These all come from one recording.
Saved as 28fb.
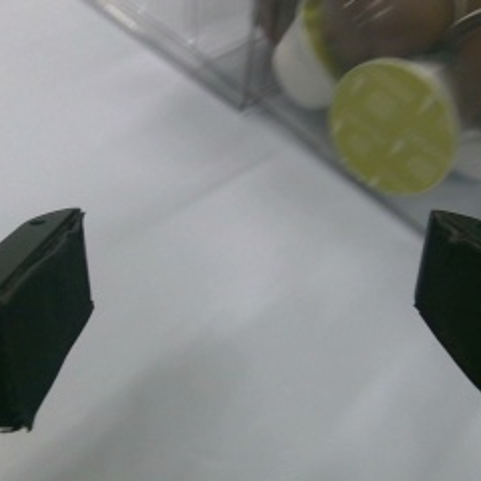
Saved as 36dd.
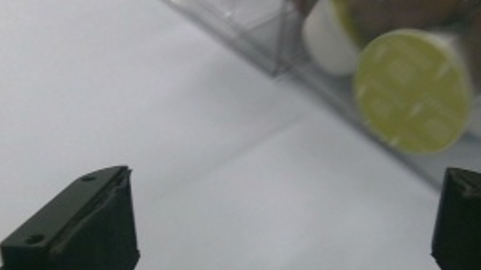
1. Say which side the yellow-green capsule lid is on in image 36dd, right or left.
right
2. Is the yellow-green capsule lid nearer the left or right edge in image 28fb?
right
